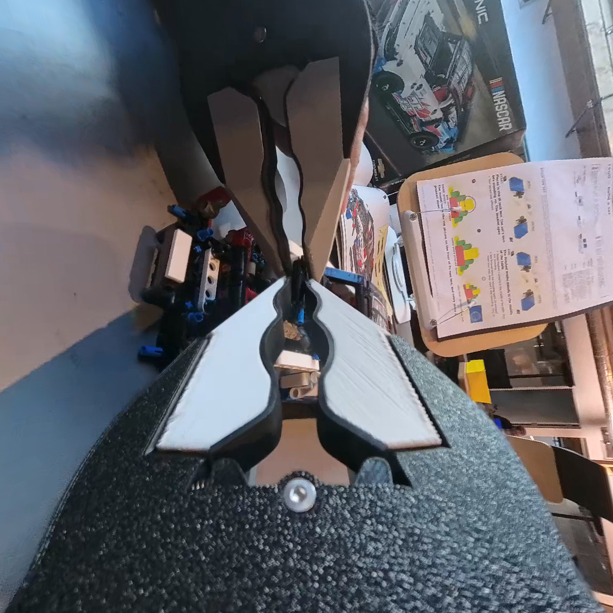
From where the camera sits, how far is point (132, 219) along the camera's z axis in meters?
0.142

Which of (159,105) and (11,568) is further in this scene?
(159,105)

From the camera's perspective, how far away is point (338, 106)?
0.130 meters

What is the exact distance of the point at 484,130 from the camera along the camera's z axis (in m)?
0.517

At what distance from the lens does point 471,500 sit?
55 millimetres

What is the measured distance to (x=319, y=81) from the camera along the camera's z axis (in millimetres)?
129

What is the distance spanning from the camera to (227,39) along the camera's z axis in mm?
129

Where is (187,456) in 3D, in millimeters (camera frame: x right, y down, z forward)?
(-26, 32, 60)

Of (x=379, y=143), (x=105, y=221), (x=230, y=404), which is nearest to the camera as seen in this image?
(x=230, y=404)

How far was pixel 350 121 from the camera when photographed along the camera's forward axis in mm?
130

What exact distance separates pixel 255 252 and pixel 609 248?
0.765 metres

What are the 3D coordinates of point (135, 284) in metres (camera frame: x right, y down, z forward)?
(-0.083, -0.010, 0.137)

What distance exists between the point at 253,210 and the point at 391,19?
0.715m

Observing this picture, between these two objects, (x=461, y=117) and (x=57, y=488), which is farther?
(x=461, y=117)

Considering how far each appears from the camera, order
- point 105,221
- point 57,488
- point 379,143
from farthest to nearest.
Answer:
1. point 379,143
2. point 105,221
3. point 57,488

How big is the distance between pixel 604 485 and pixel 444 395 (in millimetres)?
1985

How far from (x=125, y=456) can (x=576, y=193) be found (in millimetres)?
775

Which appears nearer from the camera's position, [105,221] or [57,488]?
[57,488]

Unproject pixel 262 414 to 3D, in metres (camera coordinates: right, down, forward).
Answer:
(-0.011, 0.026, 0.069)

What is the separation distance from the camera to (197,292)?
148 millimetres

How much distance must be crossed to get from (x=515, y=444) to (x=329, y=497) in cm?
211.4

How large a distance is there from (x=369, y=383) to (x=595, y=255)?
75.0 cm

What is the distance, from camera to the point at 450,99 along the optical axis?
545 millimetres
